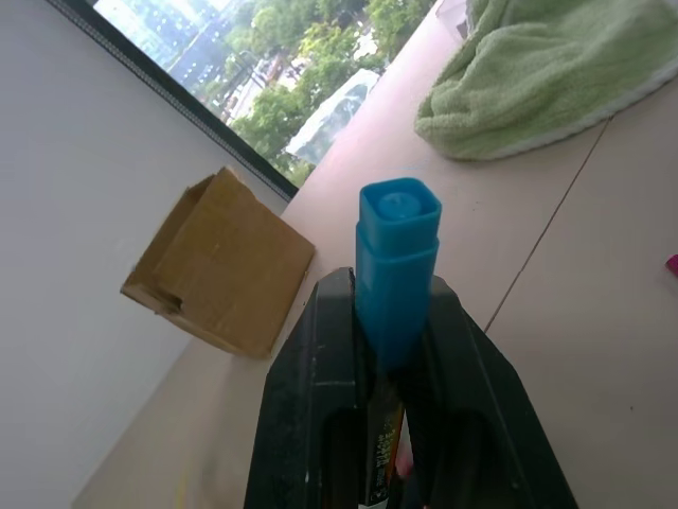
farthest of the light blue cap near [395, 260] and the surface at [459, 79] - The surface at [459, 79]
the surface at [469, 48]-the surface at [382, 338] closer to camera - The surface at [382, 338]
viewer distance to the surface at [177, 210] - 425 mm
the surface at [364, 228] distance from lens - 61 mm
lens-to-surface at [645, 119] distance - 239 mm
